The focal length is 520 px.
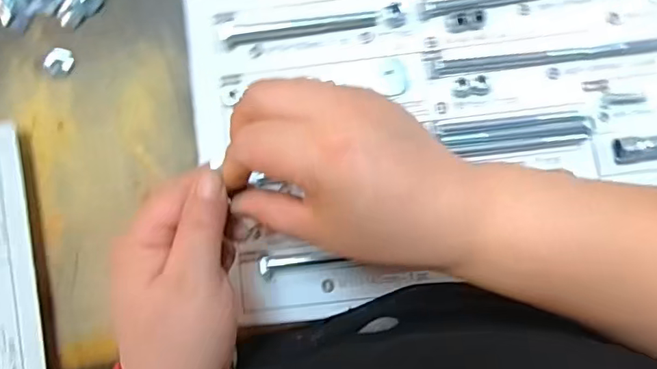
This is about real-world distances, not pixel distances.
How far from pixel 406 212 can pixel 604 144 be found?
0.222 metres

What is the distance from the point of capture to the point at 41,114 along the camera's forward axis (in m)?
0.373

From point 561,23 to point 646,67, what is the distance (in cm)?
6.3

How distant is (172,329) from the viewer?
0.793 feet

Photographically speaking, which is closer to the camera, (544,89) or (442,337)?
(442,337)

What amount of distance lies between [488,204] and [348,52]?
0.185 metres

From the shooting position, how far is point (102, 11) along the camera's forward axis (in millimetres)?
376

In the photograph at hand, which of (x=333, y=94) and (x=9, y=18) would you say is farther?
(x=9, y=18)

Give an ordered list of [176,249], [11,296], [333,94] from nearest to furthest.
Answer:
1. [333,94]
2. [176,249]
3. [11,296]

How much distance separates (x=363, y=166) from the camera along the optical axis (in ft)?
0.697

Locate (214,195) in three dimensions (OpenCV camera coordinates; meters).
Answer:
(-0.057, 0.005, 0.258)

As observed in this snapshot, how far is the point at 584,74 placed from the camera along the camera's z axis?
1.240ft

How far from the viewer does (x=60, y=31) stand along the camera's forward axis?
0.374 metres

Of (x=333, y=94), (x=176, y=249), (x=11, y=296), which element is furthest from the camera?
(x=11, y=296)

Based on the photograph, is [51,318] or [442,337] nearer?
[442,337]

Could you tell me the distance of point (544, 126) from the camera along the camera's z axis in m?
0.371

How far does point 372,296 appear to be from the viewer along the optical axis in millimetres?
364

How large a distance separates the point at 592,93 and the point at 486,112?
0.241 feet

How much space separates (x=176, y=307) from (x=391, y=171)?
0.117 m

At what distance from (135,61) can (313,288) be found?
20.8cm

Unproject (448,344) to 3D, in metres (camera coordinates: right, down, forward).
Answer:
(0.051, 0.068, 0.240)

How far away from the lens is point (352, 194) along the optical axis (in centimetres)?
21.6

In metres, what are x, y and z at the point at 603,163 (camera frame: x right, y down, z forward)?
(0.186, -0.016, 0.377)
